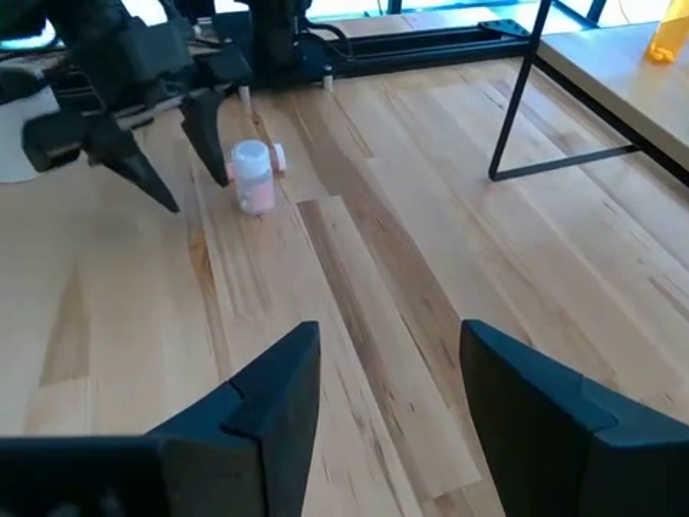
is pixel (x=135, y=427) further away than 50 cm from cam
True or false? false
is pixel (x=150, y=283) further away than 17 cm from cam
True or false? true
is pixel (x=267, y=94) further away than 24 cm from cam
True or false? true
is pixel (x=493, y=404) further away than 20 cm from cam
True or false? false
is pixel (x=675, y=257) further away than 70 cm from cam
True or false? false
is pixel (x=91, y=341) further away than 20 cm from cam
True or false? true
